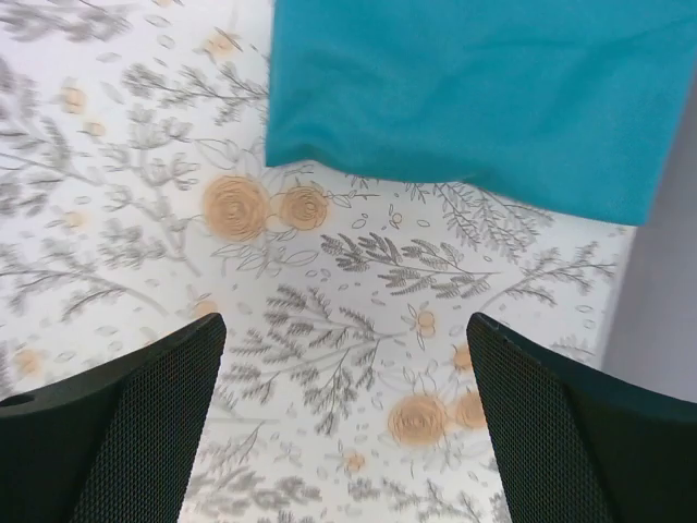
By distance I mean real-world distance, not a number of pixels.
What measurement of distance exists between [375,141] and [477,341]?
128 millimetres

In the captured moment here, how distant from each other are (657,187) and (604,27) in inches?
4.22

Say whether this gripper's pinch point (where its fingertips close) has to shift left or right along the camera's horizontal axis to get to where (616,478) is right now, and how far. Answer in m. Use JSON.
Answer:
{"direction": "right", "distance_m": 0.043}

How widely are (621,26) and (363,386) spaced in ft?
0.841

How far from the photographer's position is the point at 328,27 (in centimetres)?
21.9

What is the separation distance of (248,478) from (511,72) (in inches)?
11.79

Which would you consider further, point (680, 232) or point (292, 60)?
point (680, 232)

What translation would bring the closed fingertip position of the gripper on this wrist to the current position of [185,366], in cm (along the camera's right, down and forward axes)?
(-4.2, 0.7, -3.6)

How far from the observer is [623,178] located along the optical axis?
9.59 inches

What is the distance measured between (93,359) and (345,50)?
0.237m

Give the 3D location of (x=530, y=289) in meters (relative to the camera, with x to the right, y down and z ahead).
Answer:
(0.117, 0.015, 0.274)

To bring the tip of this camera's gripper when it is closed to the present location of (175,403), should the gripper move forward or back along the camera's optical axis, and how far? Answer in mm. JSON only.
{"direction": "back", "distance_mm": 42}

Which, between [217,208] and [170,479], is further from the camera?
[217,208]

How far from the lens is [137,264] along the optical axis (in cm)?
25.7

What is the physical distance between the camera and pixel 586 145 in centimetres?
23.7

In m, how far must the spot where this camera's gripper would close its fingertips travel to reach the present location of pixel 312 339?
0.128

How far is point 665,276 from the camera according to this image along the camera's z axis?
270mm

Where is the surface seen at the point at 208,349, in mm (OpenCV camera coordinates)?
(-43, 25, 131)

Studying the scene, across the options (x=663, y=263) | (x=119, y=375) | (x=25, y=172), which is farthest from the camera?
(x=663, y=263)

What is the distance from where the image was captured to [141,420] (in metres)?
0.090

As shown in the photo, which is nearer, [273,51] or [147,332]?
[273,51]

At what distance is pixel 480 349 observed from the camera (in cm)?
13.5

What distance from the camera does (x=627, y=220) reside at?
0.252m

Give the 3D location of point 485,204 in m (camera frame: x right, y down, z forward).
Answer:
(0.084, -0.038, 0.262)

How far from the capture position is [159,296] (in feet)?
0.858

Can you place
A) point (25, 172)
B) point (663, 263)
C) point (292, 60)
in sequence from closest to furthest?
point (292, 60), point (25, 172), point (663, 263)

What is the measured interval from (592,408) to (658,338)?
0.829 feet
